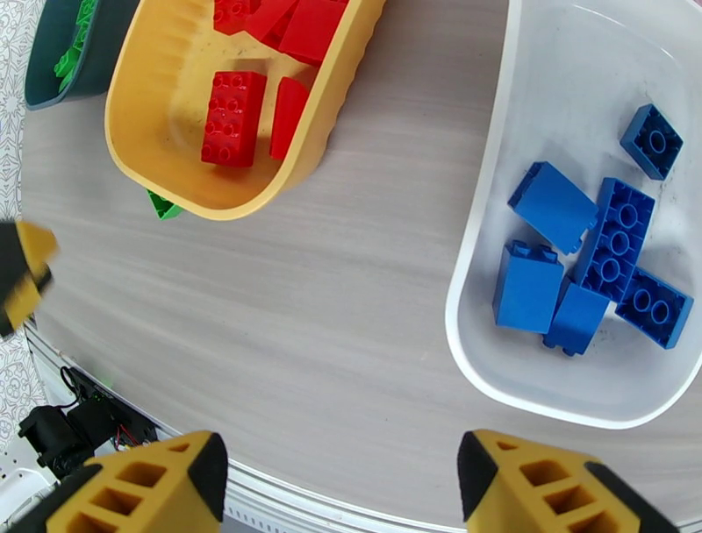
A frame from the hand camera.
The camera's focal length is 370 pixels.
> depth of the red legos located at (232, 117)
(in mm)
About 213 mm.
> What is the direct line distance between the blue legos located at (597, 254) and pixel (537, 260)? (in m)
Roughly 0.042 m.
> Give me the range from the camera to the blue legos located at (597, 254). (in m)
Roughly 0.169 m.
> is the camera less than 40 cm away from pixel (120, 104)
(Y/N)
Y
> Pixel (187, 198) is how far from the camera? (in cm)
Roughly 18.9 cm.
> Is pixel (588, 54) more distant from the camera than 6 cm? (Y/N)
Y
